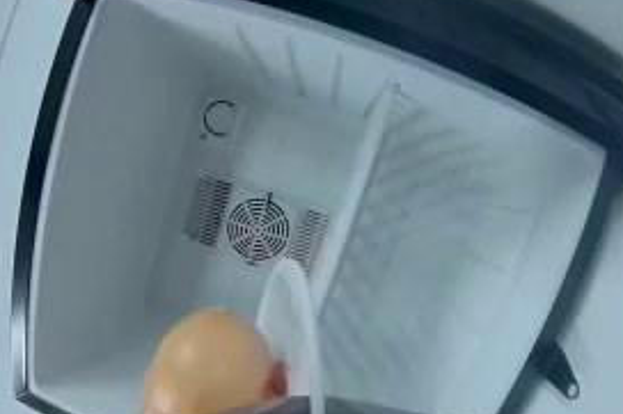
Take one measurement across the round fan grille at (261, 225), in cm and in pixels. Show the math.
Real span ≈ 7.5 cm
Edges: (236, 247), (280, 210)
Span in the image = √((280 - 236)² + (247 - 210)²) = 57 px
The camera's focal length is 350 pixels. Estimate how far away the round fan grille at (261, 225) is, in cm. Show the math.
Depth = focal length · real span / span in the image = 350 · 7.5 / 57 = 46.1 cm
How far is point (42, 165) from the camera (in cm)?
22.8
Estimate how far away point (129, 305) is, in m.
0.419
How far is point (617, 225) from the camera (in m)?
0.248
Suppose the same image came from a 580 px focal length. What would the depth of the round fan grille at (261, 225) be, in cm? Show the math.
Depth = focal length · real span / span in the image = 580 · 7.5 / 57 = 76.3 cm
